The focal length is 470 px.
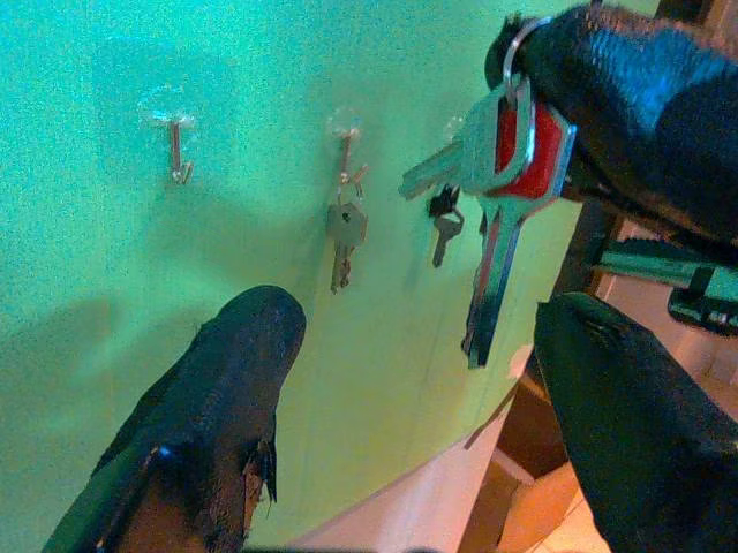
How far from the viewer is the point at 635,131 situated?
0.075 metres

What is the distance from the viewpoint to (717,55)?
0.242 ft

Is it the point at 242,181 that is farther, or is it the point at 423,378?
the point at 423,378

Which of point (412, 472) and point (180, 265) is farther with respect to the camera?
point (412, 472)

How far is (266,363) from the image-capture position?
83mm

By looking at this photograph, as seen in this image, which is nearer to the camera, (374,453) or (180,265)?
(180,265)

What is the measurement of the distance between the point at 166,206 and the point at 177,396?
14.6 centimetres

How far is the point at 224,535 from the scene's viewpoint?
0.067 meters

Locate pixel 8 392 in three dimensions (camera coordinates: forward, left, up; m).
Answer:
(0.180, 0.140, -0.045)

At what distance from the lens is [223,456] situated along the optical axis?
0.065 m

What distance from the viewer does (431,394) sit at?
0.418m

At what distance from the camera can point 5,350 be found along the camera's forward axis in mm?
173

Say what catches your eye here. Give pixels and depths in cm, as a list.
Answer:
- silver key (343, 225): 25.2 cm

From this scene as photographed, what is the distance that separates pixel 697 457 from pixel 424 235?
26.5cm

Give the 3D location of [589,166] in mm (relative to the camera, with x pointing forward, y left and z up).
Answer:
(87, -40, 20)

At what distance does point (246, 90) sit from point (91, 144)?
64 millimetres

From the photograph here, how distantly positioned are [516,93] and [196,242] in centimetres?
16.2

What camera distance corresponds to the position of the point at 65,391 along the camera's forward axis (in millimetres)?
194
